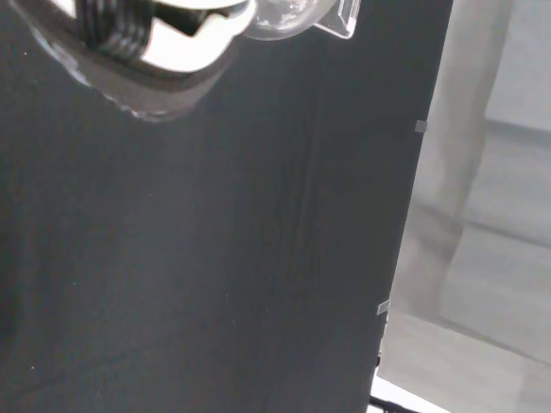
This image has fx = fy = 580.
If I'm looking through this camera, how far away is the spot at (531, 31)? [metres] 1.030 metres.
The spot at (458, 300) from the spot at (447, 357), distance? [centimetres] 14.9 centimetres.
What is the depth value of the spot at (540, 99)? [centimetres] 103.4 centimetres.
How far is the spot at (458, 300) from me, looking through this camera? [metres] 1.137 metres.
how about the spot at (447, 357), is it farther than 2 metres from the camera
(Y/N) N.
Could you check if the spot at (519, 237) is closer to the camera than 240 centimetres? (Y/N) Y.
